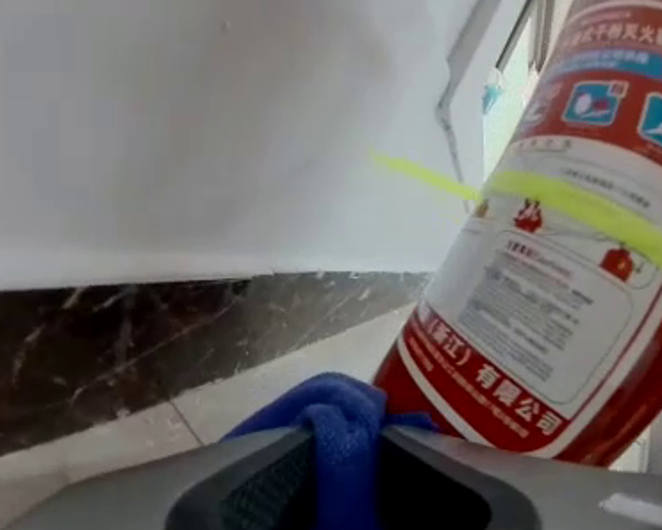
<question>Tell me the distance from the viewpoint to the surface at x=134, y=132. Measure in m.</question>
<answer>0.082 m</answer>
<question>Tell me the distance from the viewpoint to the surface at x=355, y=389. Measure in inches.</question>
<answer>3.8 in</answer>
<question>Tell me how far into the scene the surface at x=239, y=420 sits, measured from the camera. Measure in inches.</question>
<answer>6.4 in</answer>
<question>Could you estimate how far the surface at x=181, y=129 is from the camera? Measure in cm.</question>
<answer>9.6 cm</answer>
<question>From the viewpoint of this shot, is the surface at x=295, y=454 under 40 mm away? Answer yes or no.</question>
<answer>no</answer>
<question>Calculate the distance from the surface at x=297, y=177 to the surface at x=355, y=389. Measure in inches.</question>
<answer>4.9 in</answer>
